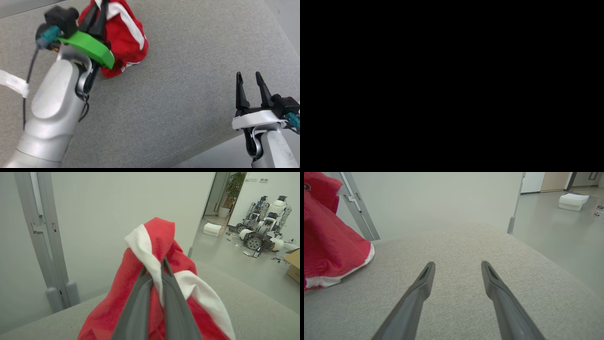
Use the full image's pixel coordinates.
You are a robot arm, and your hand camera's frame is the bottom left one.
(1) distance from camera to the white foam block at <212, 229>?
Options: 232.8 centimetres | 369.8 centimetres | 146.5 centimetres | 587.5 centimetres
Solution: 232.8 centimetres
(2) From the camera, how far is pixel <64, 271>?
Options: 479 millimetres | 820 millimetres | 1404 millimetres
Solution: 479 millimetres
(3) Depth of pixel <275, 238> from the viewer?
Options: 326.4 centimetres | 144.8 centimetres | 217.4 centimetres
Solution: 217.4 centimetres
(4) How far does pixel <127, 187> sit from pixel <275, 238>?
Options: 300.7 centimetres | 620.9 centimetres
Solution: 300.7 centimetres
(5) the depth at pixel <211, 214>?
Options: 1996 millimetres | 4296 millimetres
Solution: 4296 millimetres
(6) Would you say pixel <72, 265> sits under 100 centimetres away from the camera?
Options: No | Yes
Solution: Yes
